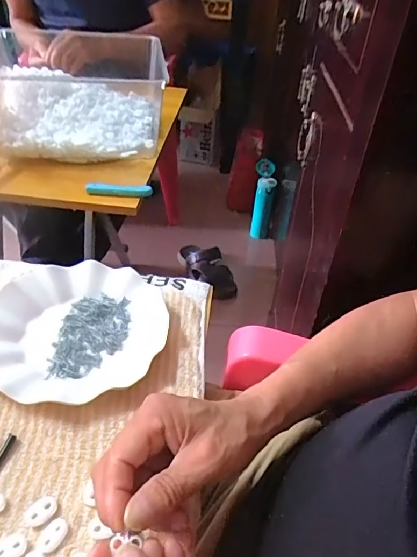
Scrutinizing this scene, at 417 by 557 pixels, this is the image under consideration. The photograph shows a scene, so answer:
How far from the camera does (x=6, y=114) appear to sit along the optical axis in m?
0.757

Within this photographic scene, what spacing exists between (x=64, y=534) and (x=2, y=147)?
61.6 centimetres

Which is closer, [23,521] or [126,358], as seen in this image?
[23,521]

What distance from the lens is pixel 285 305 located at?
4.420ft

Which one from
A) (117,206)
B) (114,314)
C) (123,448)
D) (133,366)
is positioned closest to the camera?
(123,448)

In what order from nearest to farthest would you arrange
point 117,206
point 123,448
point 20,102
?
point 123,448, point 117,206, point 20,102

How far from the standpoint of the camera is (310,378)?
358mm

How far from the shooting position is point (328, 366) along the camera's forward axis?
1.197ft

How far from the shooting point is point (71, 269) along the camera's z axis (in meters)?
0.494

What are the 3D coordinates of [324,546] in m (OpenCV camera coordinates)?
(0.070, 0.162, 0.244)

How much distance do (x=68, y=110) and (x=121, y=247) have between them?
531 mm

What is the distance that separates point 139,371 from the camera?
1.270 ft

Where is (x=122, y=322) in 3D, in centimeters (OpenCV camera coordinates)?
(-9.2, 4.8, 45.2)

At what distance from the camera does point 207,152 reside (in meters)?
2.004

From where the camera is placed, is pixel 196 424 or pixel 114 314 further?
pixel 114 314

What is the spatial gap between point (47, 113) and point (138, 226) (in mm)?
665

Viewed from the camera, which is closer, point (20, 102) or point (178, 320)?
point (178, 320)

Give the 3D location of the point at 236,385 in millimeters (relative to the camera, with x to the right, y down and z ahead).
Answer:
(31, 117, 452)

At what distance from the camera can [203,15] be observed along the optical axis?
4.835ft

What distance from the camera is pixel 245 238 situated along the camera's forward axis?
1.547 metres

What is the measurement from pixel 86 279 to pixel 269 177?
1040 millimetres

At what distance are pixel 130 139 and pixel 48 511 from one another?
2.135 feet

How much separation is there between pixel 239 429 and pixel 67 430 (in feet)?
0.525
